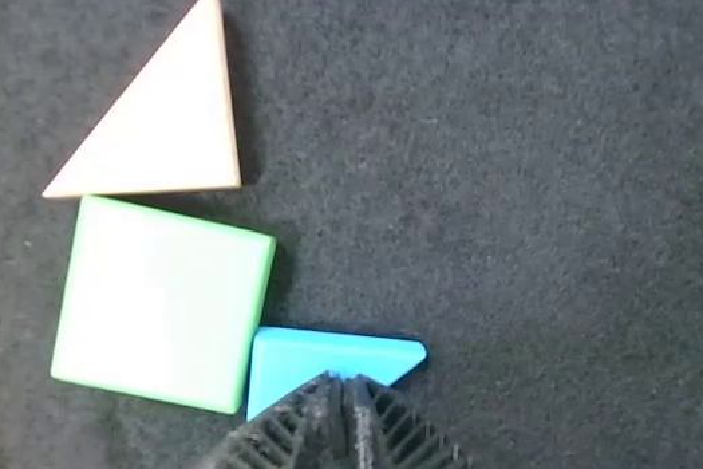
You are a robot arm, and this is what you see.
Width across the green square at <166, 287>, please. My estimate is 0.036 metres.
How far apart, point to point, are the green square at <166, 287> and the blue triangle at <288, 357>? It's about 0.026 metres.
